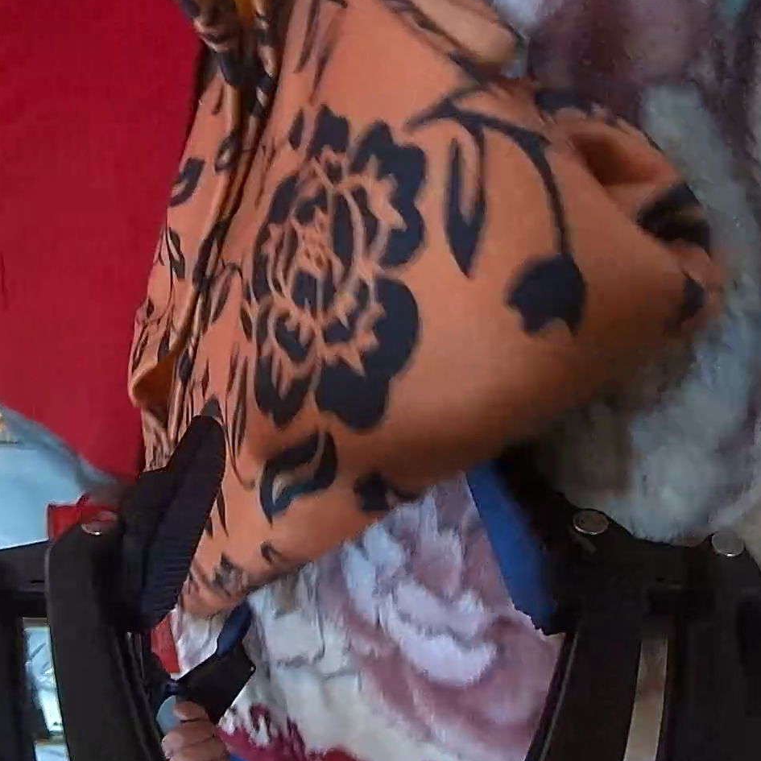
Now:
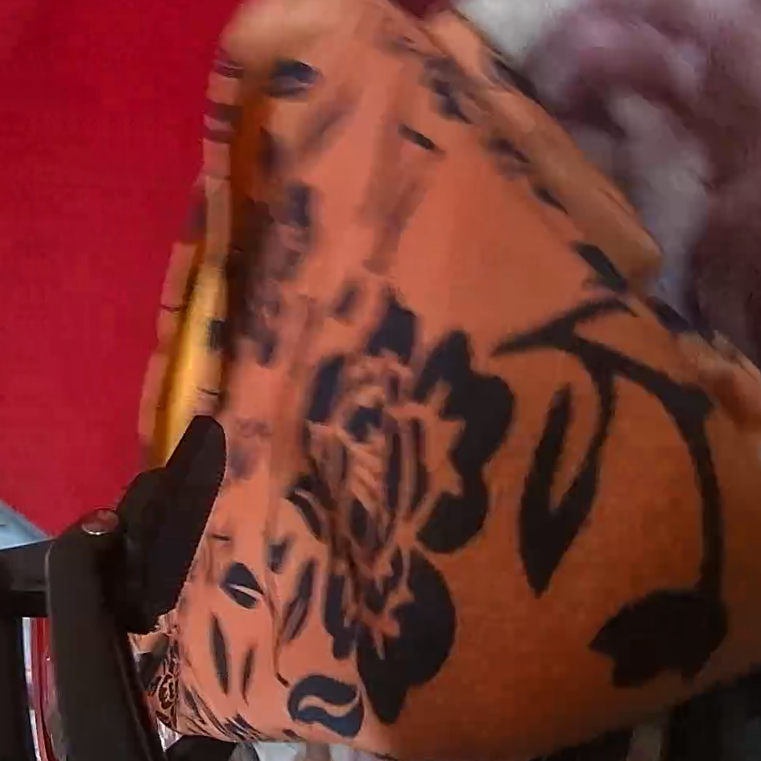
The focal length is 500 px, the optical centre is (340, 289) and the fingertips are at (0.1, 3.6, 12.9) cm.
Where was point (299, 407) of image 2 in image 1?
[260, 223]
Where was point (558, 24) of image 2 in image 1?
out of view
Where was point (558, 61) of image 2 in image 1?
out of view
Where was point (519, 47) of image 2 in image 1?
out of view
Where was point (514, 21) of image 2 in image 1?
out of view
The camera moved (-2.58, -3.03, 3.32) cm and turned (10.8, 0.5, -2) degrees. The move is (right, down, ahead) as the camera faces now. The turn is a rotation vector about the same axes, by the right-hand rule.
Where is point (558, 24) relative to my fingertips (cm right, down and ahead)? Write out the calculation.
Same point in image 1: out of view, so can't triangulate
Estimated depth ≈ 13.6 cm
Right of the camera ≈ 7.2 cm
Down from the camera ≈ -8.7 cm
Offset = (right, down, depth) − fingertips = (7.2, -8.7, 13.6) − (0.1, 3.6, 12.9) = (7.1, -12.3, 0.7) cm
Between the fingers? no
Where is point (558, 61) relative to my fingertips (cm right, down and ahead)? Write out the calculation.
Same point in image 1: out of view, so can't triangulate
Estimated depth ≈ 13.7 cm
Right of the camera ≈ 7.0 cm
Down from the camera ≈ -7.3 cm
Offset = (right, down, depth) − fingertips = (7.0, -7.3, 13.7) − (0.1, 3.6, 12.9) = (6.9, -10.9, 0.8) cm
Between the fingers? no
